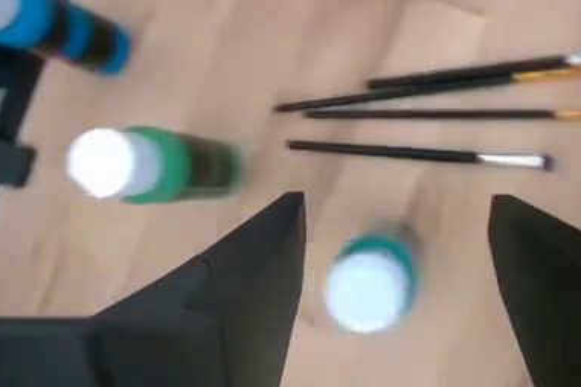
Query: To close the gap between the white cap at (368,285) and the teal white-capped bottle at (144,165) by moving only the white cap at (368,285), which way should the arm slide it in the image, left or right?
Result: Left.
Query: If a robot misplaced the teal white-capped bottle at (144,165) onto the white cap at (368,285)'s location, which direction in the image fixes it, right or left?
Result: Left.
